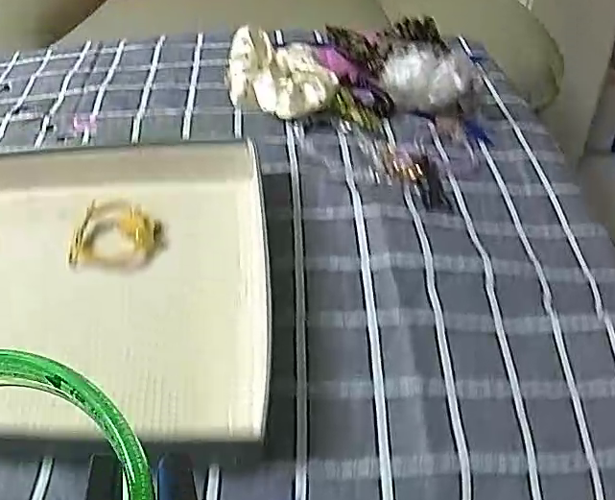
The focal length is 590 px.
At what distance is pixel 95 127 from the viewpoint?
1.439ft

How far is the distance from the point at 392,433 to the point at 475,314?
0.095 metres

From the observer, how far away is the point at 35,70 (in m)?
0.518

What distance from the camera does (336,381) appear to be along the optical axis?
28.8cm

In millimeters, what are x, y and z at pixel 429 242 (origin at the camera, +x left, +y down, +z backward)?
(-76, -6, -361)

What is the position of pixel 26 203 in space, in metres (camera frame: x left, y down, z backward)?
(0.186, -0.034, -0.364)

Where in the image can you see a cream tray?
(247, 295)

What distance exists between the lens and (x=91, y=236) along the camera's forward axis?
13.53 inches

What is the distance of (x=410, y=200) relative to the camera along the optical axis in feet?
1.305

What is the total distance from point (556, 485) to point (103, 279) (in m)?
0.269

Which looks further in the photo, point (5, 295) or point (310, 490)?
point (5, 295)

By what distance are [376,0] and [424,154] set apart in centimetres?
67.2

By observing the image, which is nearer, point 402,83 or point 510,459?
point 510,459

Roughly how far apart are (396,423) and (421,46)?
1.061 ft

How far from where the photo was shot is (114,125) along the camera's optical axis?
0.442 m

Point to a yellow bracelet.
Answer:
(117,237)

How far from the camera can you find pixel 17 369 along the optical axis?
0.126 meters

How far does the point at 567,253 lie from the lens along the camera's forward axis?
0.374m

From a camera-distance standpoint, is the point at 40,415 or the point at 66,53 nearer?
the point at 40,415
